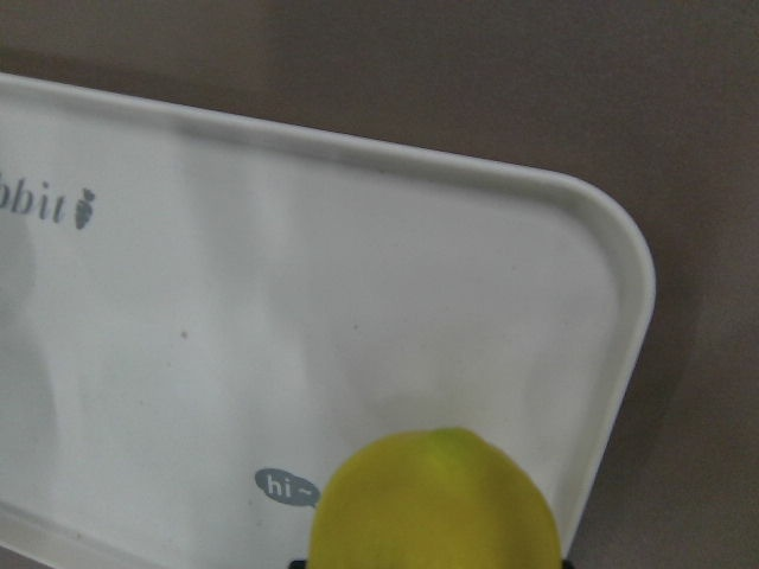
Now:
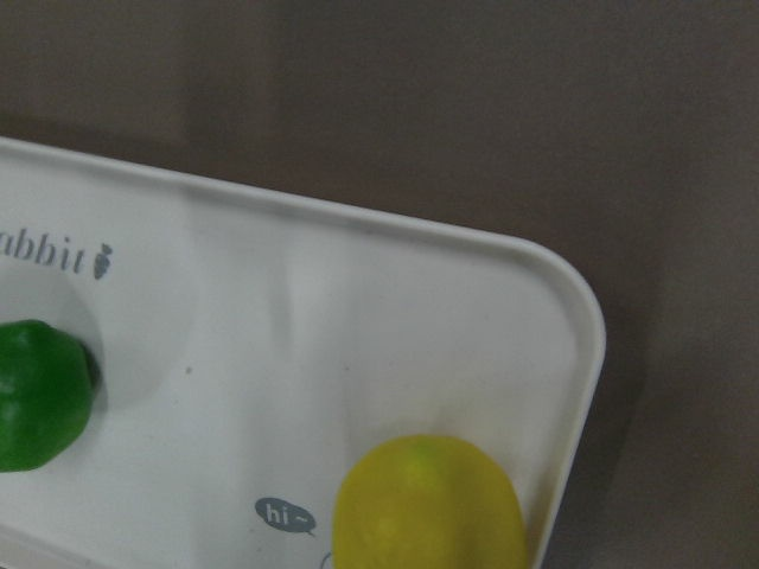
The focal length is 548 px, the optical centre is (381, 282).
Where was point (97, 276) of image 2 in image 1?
[79, 226]
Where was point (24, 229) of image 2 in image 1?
[1, 174]
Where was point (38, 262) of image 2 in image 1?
[15, 211]
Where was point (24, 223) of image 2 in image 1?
[2, 167]
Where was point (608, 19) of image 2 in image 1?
out of view
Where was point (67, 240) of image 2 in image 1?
[45, 185]
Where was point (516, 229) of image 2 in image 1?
[551, 164]
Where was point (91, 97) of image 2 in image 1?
[68, 20]
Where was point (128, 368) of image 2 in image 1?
[115, 327]
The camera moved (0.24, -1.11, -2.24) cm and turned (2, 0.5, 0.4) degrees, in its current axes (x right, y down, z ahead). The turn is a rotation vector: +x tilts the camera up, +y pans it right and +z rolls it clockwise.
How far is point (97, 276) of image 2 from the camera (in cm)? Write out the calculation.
Same point in image 1: (79, 226)
Lens distortion: small
Corrected for the turn = (79, 226) rotated by (-2, -0.5, -0.4) degrees = (73, 247)
Shift in y = 247 - 276 = -29 px
Pixels from centre = 247 - 282 = -35 px
Depth = (focal length * move down - pixels from centre * move ahead) / shift = (548 * (-1.11) - (-35) * (-2.24)) / (-29) = (-608.28 - 78.4) / (-29) = -686.68 / (-29) = 23.7 cm
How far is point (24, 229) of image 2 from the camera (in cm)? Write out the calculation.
Same point in image 1: (1, 174)
Lens distortion: small
Corrected for the turn = (1, 174) rotated by (-2, -0.5, -0.4) degrees = (-4, 196)
Shift in y = 196 - 229 = -33 px
Pixels from centre = 196 - 282 = -86 px
Depth = (focal length * move down - pixels from centre * move ahead) / shift = (548 * (-1.11) - (-86) * (-2.24)) / (-33) = (-608.28 - 192.64) / (-33) = -800.92 / (-33) = 24.3 cm
